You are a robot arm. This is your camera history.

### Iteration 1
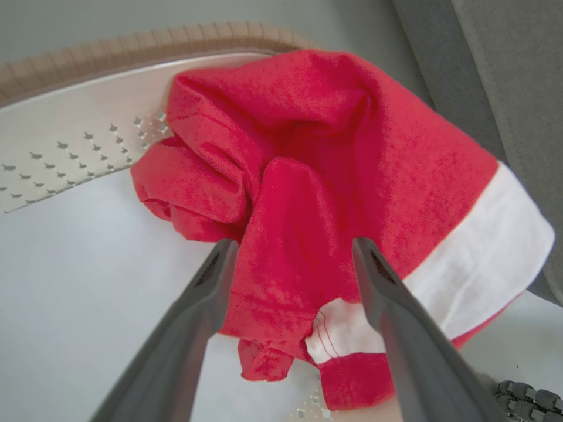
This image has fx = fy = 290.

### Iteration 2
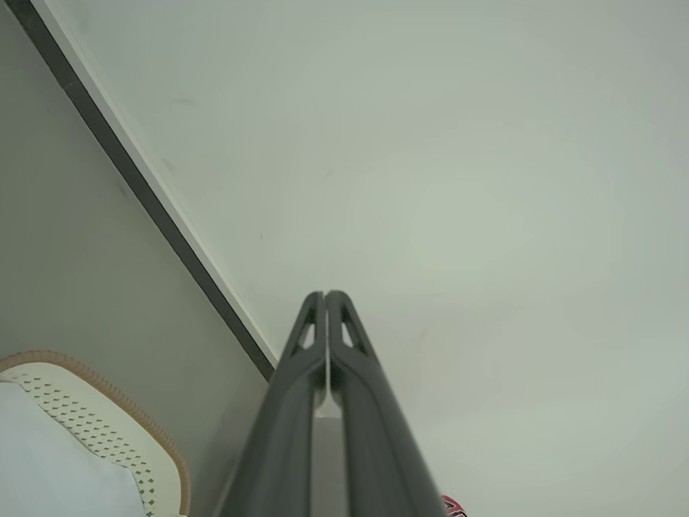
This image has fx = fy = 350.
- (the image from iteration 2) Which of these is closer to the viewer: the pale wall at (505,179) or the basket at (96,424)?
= basket
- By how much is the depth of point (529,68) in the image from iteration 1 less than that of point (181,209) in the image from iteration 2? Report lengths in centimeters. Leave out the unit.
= 47.6
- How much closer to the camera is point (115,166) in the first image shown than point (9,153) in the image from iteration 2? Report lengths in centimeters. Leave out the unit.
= 26.0
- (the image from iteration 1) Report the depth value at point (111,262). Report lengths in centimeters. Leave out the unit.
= 20.6
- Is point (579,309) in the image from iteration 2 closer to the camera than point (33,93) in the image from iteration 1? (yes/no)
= no
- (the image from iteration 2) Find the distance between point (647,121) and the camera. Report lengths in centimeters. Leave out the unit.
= 56.3
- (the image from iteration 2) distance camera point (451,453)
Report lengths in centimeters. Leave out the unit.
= 104.6
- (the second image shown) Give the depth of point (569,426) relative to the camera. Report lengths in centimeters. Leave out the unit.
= 94.2
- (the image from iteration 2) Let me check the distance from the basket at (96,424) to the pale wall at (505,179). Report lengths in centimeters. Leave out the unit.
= 71.2
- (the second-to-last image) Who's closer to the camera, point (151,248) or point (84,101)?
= point (84,101)
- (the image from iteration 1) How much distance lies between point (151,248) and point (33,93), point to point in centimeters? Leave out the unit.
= 12.5
